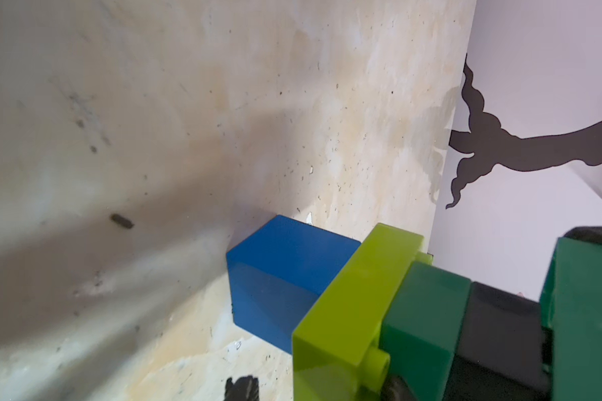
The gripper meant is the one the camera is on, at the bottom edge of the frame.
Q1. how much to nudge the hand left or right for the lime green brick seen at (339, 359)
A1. Right 6 mm

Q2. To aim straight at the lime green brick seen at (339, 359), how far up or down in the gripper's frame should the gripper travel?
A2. Up 18 mm

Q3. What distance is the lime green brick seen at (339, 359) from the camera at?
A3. 84 mm

